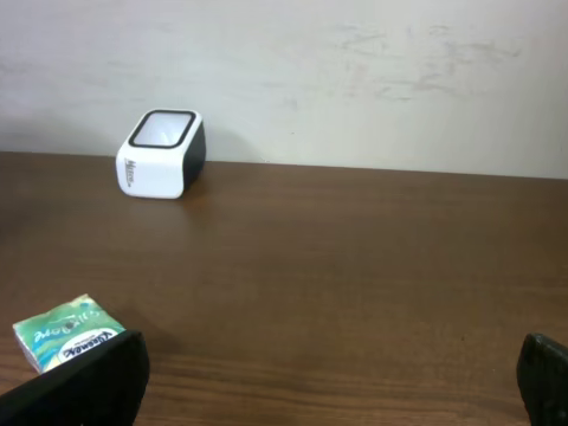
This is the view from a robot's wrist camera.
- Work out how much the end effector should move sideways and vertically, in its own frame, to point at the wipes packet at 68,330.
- Left: 18.8 centimetres and down: 11.8 centimetres
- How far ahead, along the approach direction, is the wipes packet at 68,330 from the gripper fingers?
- 13.7 centimetres
